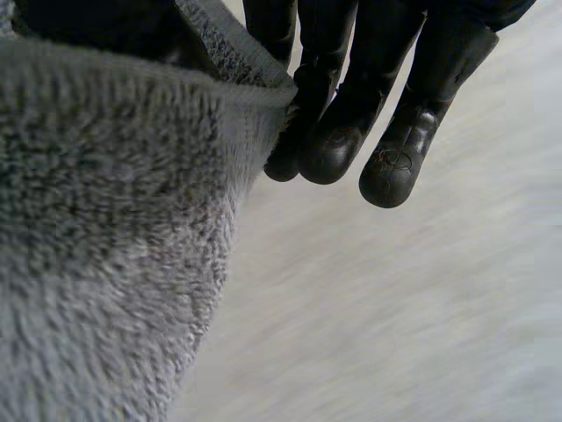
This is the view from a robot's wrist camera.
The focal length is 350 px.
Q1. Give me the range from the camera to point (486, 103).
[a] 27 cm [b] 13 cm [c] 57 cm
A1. [c] 57 cm

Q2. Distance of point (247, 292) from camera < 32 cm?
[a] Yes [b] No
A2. [b] No

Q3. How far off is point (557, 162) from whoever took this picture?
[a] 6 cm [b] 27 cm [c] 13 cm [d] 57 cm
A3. [d] 57 cm

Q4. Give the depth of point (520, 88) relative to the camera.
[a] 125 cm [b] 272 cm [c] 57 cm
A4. [c] 57 cm

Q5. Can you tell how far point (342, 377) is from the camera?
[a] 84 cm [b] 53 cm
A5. [b] 53 cm

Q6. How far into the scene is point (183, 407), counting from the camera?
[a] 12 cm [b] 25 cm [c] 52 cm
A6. [c] 52 cm

